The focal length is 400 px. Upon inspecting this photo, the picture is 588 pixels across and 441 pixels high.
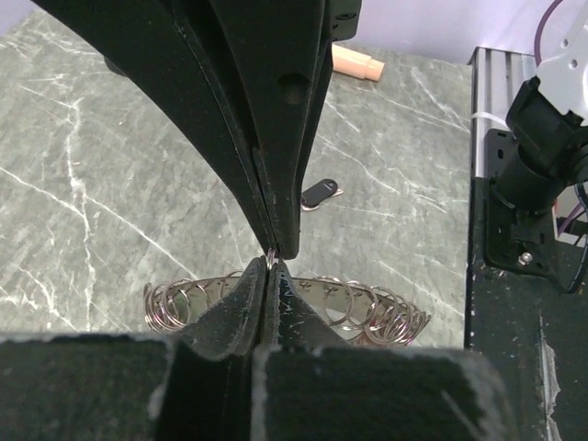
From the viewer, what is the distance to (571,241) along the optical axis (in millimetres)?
422

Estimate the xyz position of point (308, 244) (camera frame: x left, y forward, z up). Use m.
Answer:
(-0.015, 0.410, -0.025)

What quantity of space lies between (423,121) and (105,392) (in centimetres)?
54.2

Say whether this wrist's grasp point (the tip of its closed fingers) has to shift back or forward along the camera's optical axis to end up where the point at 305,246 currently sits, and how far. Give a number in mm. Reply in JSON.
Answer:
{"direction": "forward", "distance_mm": 260}

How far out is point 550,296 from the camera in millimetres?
382

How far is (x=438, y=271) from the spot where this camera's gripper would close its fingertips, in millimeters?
295

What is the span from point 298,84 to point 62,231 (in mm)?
399

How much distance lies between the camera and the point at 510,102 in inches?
21.43

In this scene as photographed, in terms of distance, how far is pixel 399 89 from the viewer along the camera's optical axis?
55.6 cm

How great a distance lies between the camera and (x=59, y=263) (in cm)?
38.7

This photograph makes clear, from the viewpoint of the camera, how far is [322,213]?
1.419 feet

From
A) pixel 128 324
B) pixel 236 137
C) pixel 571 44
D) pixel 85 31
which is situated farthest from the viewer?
pixel 128 324

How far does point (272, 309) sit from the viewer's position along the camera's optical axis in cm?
9.5

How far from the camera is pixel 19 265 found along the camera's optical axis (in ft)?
1.259

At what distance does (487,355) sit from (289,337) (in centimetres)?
33.7

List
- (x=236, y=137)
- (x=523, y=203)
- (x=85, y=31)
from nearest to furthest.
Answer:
(x=85, y=31) < (x=236, y=137) < (x=523, y=203)

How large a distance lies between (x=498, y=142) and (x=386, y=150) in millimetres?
139

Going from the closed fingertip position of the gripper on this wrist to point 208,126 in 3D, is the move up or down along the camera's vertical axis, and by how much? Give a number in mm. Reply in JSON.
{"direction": "up", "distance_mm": 43}

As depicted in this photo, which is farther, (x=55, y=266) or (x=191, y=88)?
(x=55, y=266)

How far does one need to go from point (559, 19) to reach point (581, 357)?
468 millimetres

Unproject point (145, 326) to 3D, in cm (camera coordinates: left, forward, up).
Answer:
(13.4, 35.5, -9.6)

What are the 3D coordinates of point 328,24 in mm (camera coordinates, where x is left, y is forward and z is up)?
(-10, 112, 56)

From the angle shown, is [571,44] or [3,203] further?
[3,203]

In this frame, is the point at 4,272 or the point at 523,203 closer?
the point at 4,272

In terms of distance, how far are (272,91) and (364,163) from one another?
393 mm

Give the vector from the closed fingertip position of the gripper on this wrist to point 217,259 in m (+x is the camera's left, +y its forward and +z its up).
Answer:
(0.068, 0.248, -0.021)

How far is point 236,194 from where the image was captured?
0.126 metres
